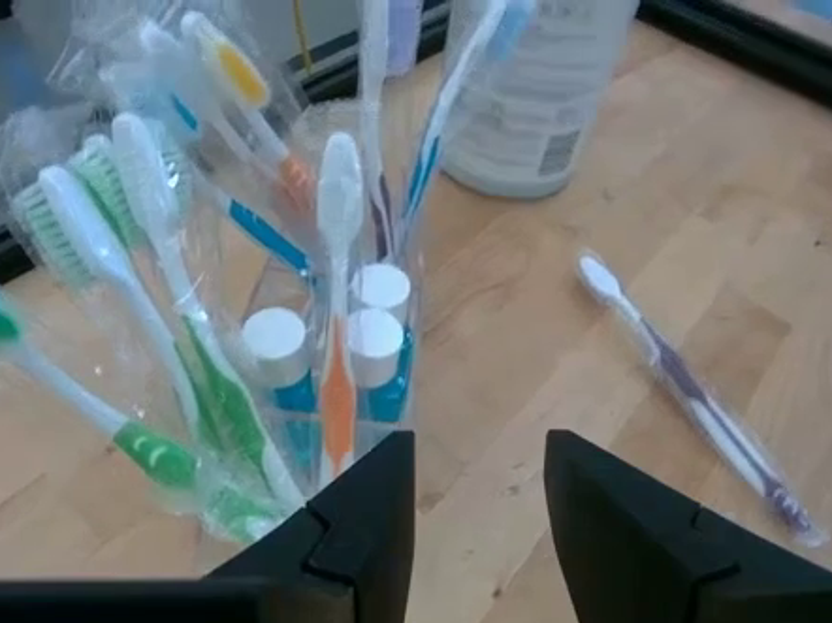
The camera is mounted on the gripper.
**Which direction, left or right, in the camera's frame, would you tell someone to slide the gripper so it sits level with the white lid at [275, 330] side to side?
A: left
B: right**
A

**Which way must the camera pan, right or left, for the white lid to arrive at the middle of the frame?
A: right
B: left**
B

